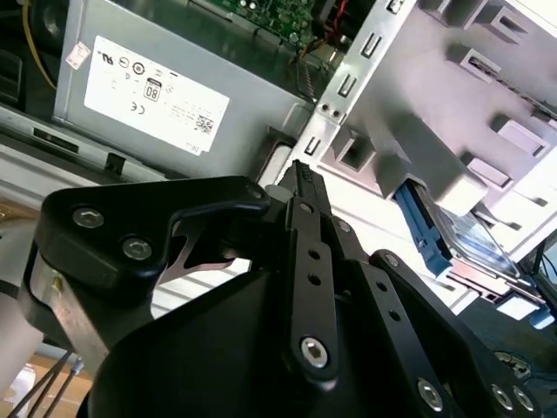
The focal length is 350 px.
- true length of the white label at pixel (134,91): 77 mm
